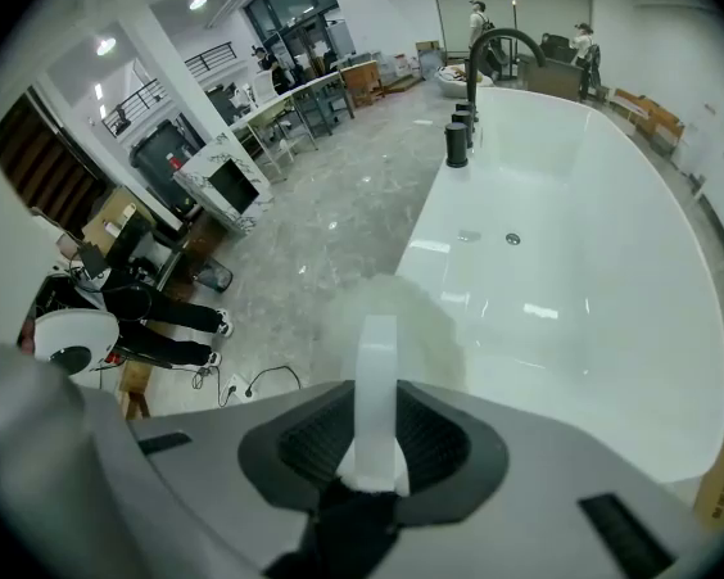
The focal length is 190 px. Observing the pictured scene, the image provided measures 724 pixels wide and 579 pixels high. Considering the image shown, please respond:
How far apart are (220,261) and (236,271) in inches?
15.95

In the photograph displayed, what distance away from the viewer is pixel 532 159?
73.3 cm

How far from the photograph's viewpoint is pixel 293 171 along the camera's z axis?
2007 millimetres

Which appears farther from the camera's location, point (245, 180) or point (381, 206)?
point (245, 180)

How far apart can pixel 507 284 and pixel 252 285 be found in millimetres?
1466

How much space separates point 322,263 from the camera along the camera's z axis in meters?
1.13

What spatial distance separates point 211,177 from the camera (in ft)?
3.96

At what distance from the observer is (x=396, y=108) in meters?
2.24

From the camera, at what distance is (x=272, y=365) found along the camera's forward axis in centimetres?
92.8

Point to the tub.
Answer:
(578,266)

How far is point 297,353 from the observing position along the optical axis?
0.91 meters

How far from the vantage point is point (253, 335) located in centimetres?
106.2

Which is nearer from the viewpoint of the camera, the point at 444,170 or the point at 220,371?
the point at 444,170

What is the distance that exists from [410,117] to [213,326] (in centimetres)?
295.5

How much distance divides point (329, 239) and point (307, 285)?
33.4 centimetres

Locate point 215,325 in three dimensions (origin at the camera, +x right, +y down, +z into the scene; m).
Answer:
(-0.979, 0.237, 1.127)

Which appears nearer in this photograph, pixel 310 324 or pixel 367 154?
pixel 310 324

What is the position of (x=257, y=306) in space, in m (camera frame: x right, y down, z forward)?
(-0.664, 0.106, 1.162)

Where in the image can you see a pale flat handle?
(375,399)
